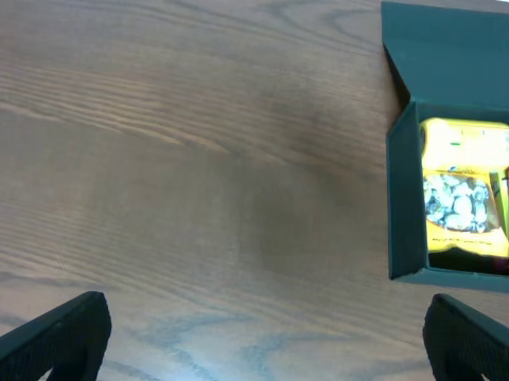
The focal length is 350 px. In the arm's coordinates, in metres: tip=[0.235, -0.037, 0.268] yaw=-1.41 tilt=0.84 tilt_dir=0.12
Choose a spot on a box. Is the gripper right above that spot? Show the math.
Box: pixel (466, 75)
Spot straight below the gripper: (251, 325)
Offset right in the picture ≈ 0.258 m
Offset up in the picture ≈ 0.287 m
Picture right, in the arm's axes = (cos(yaw), sin(yaw)) = (cos(-1.41), sin(-1.41)) = (0.160, -0.987)
Picture up, in the arm's axes = (-sin(yaw), cos(yaw)) = (0.987, 0.160)
Move = offset right × picture right + offset up × picture up = 0.258 × (0.160, -0.987) + 0.287 × (0.987, 0.160) = (0.325, -0.209) m
Target = tip + move = (0.235, -0.037) + (0.325, -0.209) = (0.560, -0.246) m
Length of the move = √(0.325² + (-0.209)²) = 0.386 m
Lined up (within 0.02 m)? 0.386 ≥ 0.02, so no
